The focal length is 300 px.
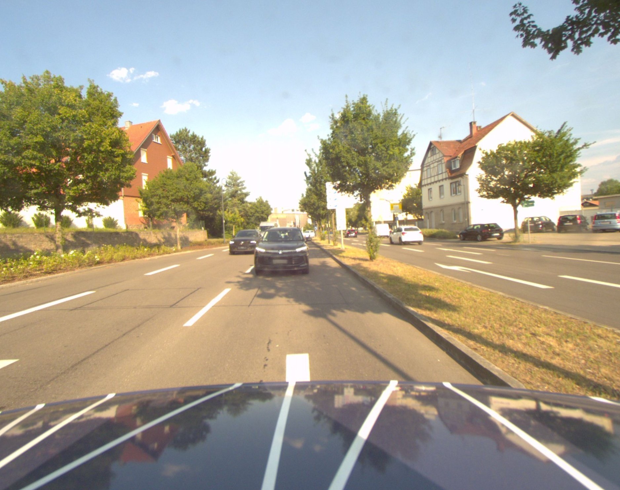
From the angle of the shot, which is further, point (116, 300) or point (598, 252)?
point (598, 252)

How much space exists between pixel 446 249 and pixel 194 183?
18.4 m

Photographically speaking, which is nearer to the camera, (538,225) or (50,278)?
(50,278)

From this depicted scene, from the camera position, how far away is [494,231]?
79.7 ft

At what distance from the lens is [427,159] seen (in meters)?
40.2

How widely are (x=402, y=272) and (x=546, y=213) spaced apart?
3098 centimetres

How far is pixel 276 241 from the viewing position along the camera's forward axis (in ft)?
39.0

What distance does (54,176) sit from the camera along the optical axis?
40.8ft

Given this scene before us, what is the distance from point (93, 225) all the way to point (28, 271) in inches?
731

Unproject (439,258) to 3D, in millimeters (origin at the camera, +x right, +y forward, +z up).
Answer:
(6096, 14820, -621)

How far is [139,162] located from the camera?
3086 cm

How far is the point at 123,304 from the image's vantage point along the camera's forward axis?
7.01 meters

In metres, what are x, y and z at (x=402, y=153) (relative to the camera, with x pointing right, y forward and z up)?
(3.31, 11.02, 3.35)

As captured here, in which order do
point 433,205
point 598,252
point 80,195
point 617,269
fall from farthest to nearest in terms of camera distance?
point 433,205 → point 598,252 → point 80,195 → point 617,269

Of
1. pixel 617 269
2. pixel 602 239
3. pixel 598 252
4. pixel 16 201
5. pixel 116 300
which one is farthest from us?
pixel 602 239

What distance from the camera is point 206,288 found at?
8757mm

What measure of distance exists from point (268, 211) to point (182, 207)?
83.8ft

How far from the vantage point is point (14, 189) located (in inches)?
436

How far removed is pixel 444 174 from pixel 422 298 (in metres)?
34.0

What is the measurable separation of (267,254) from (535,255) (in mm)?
13355

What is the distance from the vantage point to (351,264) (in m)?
12.4

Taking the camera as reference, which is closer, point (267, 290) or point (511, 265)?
point (267, 290)

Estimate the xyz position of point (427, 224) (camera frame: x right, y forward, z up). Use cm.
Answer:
(1591, 4229, 286)
